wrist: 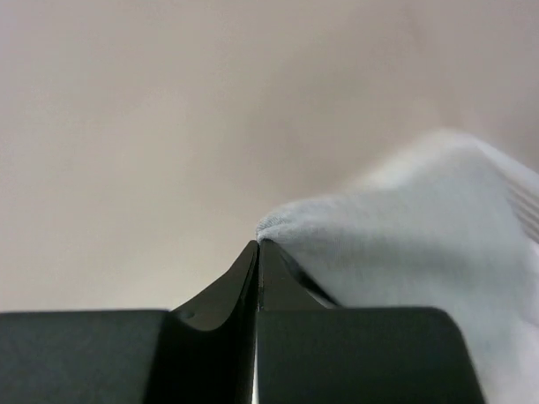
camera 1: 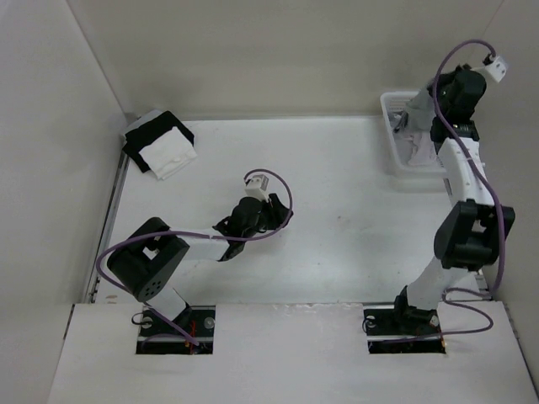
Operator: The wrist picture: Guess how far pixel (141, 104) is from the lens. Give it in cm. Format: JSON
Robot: {"answer_cm": 30.0}
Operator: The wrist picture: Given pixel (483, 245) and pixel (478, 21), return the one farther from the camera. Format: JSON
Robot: {"answer": "pixel (483, 245)"}
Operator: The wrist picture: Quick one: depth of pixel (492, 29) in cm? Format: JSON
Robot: {"answer_cm": 26.7}
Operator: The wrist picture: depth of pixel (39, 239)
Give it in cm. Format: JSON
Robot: {"answer_cm": 34.9}
